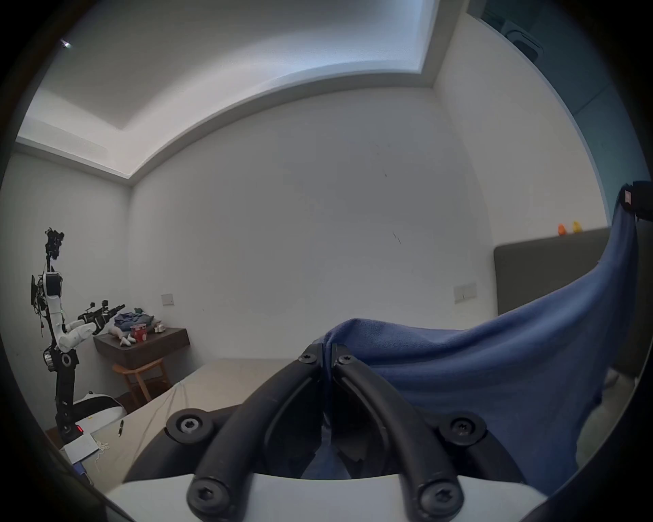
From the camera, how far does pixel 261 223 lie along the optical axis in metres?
1.145

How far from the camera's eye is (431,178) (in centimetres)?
100.7

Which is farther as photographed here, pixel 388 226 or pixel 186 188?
pixel 186 188

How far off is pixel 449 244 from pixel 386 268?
41.2cm

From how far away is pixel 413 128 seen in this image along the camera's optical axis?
1021 mm

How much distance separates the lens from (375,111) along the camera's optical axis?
1.060 meters

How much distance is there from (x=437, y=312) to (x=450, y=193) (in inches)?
28.56

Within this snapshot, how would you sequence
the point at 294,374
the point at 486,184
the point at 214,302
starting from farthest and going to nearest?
the point at 214,302 > the point at 486,184 > the point at 294,374

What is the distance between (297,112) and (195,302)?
160.8cm

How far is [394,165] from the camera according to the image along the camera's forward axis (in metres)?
1.041

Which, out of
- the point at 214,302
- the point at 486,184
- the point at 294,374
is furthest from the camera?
the point at 214,302

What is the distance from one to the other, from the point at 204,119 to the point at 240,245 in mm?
1171

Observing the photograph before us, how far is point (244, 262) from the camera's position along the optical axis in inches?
45.43

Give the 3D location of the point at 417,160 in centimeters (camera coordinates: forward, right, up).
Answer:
(102.0, 56.4, 63.7)

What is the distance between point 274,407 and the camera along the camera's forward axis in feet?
0.175

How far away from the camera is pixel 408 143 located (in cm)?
102.7

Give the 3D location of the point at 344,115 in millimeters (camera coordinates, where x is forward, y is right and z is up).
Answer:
(1091, 123, 1019)

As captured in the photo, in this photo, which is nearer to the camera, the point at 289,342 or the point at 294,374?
the point at 294,374

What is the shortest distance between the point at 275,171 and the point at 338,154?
419 millimetres

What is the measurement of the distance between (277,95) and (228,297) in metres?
1.513

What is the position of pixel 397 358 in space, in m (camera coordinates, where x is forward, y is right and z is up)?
(0.125, 0.052, -0.071)

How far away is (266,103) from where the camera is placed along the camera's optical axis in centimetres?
112.3

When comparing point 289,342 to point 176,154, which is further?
point 176,154
